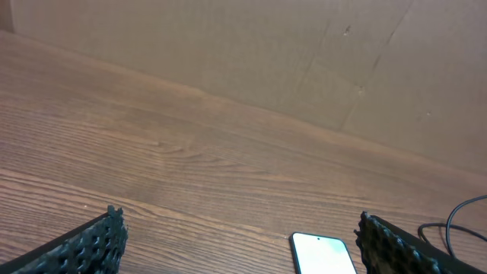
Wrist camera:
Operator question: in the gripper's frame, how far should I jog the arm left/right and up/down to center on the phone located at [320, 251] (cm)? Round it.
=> right 9, down 18
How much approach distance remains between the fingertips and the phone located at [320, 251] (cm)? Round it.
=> 14
